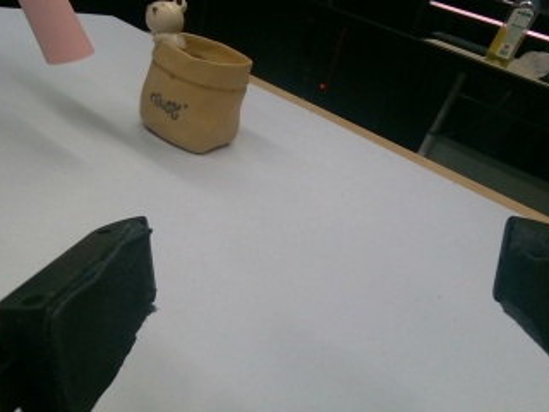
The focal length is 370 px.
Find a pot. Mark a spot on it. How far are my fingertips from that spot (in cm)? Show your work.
Where the fingertips would meet: pixel (322, 227), depth ≈ 11.2 cm
Pot: pixel (191, 95), depth ≈ 28.4 cm
Ahead = object depth - fingertip depth = 28.4 - 11.2 = 17.2 cm
Right of the fingertips ≈ -8.6 cm
Down from the fingertips ≈ -9.1 cm
Distance = sqrt(ahead^2 + right^2 + down^2) = sqrt(17.2^2 + (-8.6)^2 + (-9.1)^2) = 21.3 cm
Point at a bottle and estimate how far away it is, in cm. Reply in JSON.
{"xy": [512, 30], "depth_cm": 109.2}
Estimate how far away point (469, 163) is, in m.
1.623
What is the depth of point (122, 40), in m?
0.528
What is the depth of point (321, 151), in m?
0.391
